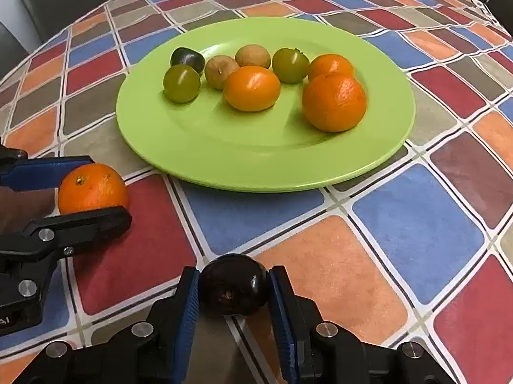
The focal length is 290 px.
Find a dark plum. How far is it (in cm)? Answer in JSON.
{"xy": [234, 285], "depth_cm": 10.4}
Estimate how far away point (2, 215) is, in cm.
17.1
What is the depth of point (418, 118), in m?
0.186
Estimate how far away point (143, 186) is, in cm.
17.1
